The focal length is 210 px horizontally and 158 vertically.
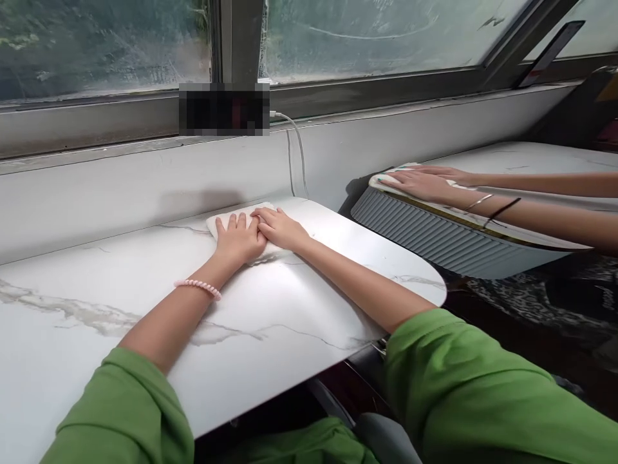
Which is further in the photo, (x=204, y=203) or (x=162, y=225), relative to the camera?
(x=204, y=203)

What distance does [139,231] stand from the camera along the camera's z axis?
33.9 centimetres

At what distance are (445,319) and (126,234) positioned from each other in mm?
495

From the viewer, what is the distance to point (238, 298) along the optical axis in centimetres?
28.7

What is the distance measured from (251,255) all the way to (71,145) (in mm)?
422

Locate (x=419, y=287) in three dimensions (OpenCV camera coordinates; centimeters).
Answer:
(15.1, 11.2, 40.8)

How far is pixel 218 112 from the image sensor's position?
1.417 ft

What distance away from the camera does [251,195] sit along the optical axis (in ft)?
1.651

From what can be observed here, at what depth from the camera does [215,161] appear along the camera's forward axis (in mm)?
363

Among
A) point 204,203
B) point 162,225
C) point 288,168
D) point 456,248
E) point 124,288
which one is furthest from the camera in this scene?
point 456,248

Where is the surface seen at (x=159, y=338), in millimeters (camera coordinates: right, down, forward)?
(-143, 147, 168)

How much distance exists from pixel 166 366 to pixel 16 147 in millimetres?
504

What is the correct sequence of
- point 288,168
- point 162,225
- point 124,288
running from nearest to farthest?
point 124,288, point 162,225, point 288,168

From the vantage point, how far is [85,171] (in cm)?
22.2

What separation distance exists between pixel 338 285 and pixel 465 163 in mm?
809

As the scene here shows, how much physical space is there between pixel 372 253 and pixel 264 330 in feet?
0.862

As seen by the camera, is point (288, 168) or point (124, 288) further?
point (288, 168)

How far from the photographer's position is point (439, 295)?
0.408m

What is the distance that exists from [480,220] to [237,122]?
0.580 meters

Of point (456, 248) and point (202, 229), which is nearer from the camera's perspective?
point (202, 229)

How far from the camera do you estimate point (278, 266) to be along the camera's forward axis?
1.185 feet

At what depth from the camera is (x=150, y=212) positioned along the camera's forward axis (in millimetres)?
343

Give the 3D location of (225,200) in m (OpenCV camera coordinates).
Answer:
(-0.182, -0.102, 0.459)
